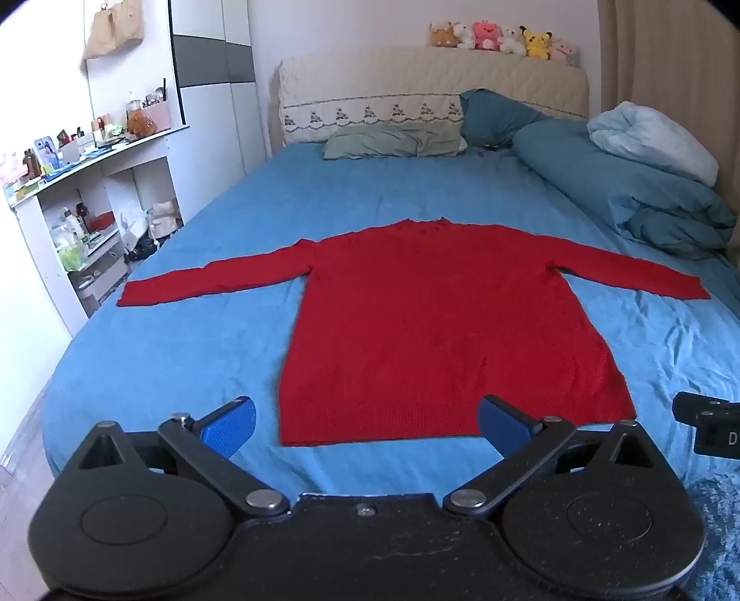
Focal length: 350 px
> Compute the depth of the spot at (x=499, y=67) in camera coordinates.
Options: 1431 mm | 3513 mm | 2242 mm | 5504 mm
1431 mm
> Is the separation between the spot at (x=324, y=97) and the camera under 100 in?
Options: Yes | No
Yes
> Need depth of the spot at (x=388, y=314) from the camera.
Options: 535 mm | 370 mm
535 mm
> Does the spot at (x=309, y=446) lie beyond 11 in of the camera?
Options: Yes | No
Yes
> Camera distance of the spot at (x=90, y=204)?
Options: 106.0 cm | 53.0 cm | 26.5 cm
106.0 cm
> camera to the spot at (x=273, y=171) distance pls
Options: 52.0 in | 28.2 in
52.0 in
